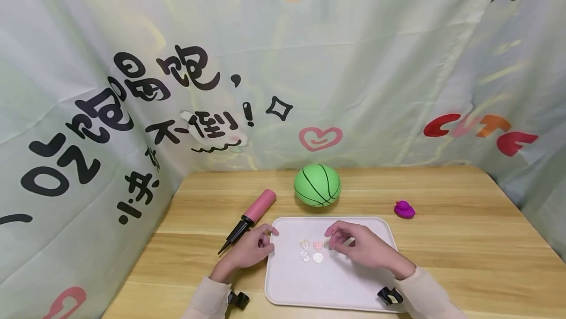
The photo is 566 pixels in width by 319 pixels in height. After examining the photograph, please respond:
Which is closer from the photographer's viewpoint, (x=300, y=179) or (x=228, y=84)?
(x=228, y=84)

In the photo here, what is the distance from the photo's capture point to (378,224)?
53.3 centimetres

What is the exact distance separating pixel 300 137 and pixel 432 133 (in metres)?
0.350

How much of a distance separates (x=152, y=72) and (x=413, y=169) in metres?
0.792

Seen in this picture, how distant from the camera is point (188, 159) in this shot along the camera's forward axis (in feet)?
2.417

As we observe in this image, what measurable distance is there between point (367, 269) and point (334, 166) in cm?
33.8

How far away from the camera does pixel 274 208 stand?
2.099 feet

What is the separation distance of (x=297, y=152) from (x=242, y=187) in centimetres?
23.3

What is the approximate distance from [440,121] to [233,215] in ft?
2.074

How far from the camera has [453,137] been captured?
1.829 ft

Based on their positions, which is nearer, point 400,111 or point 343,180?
point 400,111

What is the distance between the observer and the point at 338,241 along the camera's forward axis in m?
0.483

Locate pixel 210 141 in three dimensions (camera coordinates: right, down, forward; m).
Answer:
(-0.217, -0.063, 0.650)

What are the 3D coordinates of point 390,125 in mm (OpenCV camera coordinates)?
(292, -98, 547)

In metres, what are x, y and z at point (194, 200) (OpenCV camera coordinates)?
(-0.285, 0.154, 0.698)

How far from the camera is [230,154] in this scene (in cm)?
70.0

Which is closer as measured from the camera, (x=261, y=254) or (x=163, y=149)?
(x=261, y=254)

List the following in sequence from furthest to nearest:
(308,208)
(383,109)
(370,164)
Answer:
(370,164), (308,208), (383,109)

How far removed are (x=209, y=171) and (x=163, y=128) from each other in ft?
0.815

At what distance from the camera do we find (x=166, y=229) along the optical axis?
2.076ft

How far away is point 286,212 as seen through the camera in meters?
0.621

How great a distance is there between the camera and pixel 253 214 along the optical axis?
58.6 cm

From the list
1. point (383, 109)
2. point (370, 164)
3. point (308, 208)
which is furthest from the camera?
point (370, 164)
